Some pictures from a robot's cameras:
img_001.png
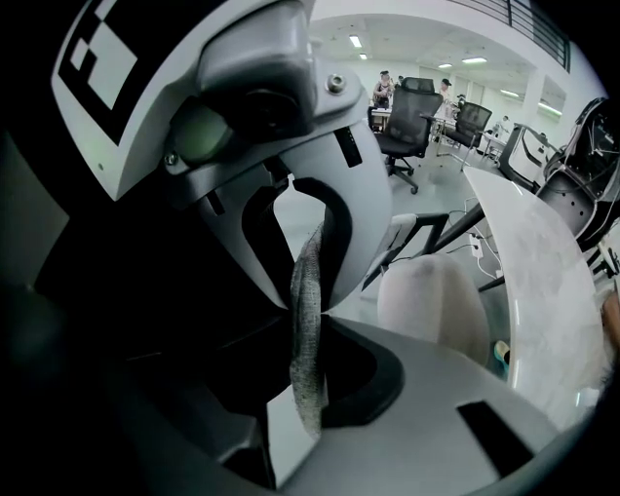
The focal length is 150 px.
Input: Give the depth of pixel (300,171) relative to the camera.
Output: 7cm
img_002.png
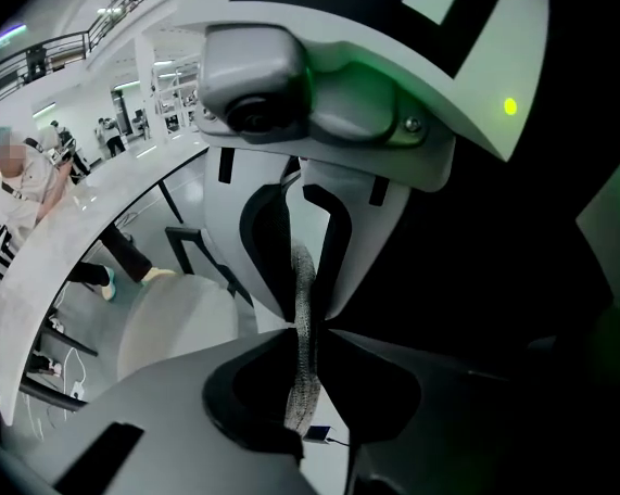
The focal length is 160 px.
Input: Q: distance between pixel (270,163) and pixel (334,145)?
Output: 3cm
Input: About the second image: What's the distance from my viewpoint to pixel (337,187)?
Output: 8cm
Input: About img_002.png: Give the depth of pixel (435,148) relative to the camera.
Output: 6cm
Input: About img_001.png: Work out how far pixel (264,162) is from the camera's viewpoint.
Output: 6cm
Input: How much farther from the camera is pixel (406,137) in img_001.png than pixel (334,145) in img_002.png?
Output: 102cm
